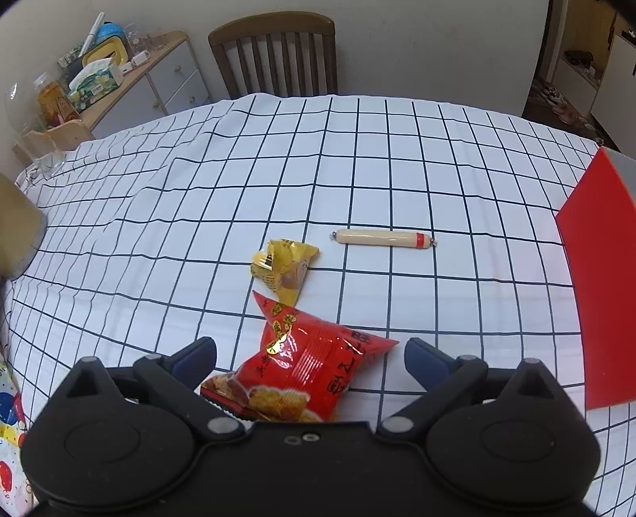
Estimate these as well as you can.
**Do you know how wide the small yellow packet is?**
0.042 metres

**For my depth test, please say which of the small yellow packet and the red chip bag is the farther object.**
the small yellow packet

